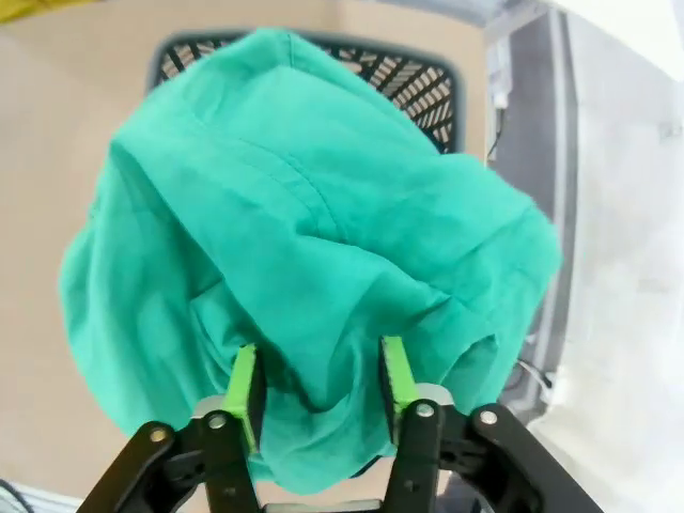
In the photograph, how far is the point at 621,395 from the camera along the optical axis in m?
1.071

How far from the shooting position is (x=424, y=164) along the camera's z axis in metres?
0.148

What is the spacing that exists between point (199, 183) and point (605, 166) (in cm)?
155.1

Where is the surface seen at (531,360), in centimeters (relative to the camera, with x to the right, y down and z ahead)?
(79.8, 39.0, 147.6)

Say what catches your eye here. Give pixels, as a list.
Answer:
- green cloth [298,234]

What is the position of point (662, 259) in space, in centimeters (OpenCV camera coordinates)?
(103.9, -2.8, 95.6)

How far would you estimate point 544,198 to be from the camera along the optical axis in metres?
1.410

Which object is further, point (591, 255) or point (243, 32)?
point (591, 255)

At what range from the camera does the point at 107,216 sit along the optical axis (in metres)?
0.140

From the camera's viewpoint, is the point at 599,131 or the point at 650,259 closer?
the point at 650,259

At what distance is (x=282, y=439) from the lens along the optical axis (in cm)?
14.1

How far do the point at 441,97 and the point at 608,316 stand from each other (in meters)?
1.317

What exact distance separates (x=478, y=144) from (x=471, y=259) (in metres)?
0.299

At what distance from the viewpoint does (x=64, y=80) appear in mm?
296

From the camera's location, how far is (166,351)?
156 mm

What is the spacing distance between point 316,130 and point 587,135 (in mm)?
1593

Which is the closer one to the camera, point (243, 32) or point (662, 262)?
point (243, 32)

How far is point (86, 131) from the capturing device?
31.2 centimetres
